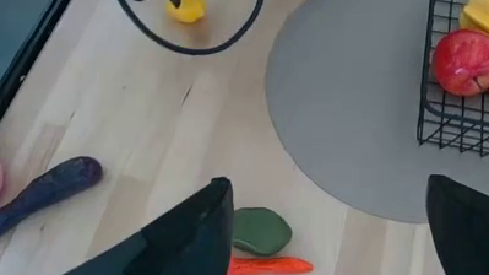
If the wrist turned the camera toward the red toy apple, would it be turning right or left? right
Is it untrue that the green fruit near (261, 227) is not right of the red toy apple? no
